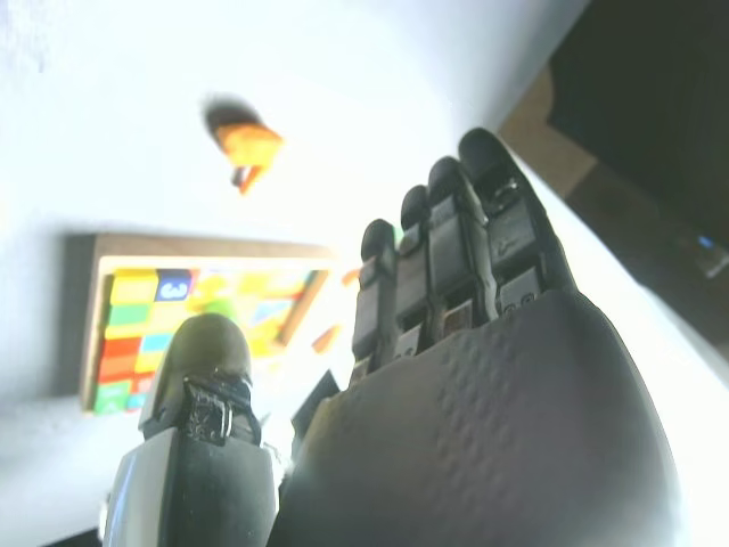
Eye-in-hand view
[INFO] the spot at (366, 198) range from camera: 369mm
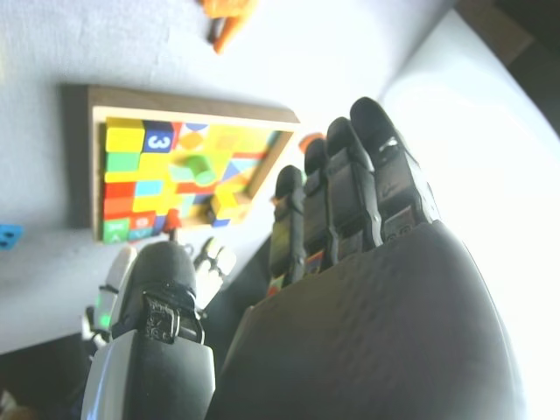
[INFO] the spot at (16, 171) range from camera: 237mm
